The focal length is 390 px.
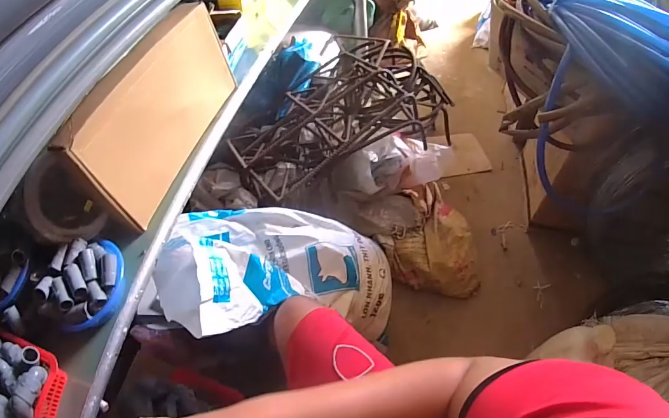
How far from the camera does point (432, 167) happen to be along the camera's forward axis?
1.307 meters

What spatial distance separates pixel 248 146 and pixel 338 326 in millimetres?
783

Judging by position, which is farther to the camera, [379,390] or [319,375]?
[319,375]

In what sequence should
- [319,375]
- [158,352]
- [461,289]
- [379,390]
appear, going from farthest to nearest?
1. [461,289]
2. [158,352]
3. [319,375]
4. [379,390]

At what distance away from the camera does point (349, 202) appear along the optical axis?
1.313 m

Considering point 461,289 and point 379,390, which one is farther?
point 461,289

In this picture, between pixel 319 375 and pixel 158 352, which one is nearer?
pixel 319 375

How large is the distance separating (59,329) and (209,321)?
0.908ft

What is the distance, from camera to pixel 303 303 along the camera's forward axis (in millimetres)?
681

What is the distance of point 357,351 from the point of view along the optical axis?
1.951 ft

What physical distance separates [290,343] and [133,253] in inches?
12.61

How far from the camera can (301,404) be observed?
0.319 m

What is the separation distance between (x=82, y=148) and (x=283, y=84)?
89.8 centimetres

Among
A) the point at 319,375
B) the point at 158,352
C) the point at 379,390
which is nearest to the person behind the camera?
the point at 379,390

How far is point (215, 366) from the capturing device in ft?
3.724

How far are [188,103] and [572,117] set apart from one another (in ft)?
2.960

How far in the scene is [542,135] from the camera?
2.815 feet

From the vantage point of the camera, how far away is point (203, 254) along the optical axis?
687mm

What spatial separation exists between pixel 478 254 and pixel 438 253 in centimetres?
20.7

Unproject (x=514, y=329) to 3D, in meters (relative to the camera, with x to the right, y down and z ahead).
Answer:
(0.634, 0.407, 1.218)

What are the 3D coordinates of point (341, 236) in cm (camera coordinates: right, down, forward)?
(1.8, 7.5, 105.3)

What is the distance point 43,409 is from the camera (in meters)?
0.430

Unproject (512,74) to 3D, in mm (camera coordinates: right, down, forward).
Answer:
(544, -421, 1066)
